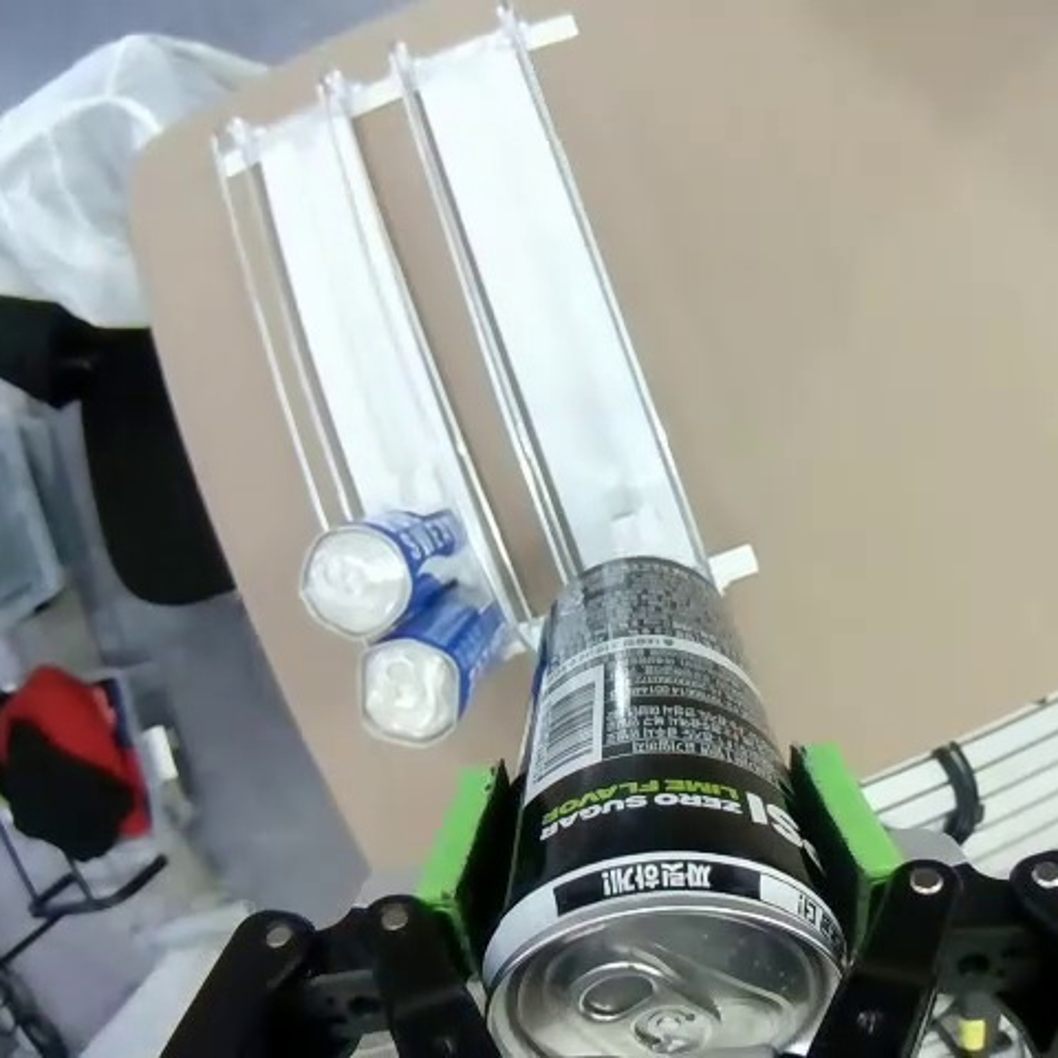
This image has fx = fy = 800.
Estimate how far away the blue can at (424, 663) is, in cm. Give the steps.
Real span: about 4.7 cm
Edge pixels: (385, 637), (472, 694)
Apparent span = sqrt((472 - 385)^2 + (694 - 637)^2) = 104 px
Depth = focal length * real span / apparent span = 800 * 4.7 / 104 = 36.2 cm
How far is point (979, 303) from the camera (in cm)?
45.7
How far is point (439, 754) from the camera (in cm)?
49.2
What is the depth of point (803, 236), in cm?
45.2
